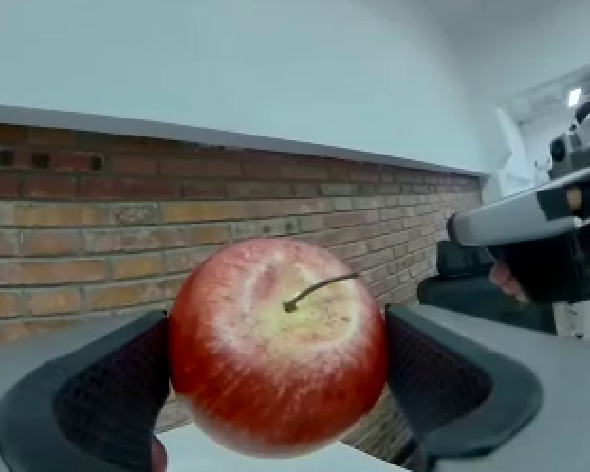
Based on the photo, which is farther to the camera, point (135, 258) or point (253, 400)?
point (135, 258)

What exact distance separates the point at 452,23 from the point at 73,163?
343.3 centimetres

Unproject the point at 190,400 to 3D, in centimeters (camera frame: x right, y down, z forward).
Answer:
(-2.8, 4.7, 7.5)

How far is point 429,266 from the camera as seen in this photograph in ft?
4.78

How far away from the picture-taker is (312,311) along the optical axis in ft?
0.26

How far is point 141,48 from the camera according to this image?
0.46 m

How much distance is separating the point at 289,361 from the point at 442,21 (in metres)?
3.43

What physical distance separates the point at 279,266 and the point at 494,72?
3.27 m

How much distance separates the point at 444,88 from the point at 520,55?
1246 millimetres

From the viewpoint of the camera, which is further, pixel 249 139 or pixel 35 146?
pixel 249 139

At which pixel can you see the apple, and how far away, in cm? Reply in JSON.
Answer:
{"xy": [279, 345], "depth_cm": 7.2}

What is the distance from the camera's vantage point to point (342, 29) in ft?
3.21

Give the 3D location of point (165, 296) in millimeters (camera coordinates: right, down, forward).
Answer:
(-286, 143, 613)

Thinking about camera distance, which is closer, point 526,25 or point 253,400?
point 253,400

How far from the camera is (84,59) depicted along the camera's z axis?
15.19 inches

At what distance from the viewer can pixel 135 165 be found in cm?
58.1

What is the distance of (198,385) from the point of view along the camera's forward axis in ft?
0.24

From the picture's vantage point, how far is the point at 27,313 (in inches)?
16.66
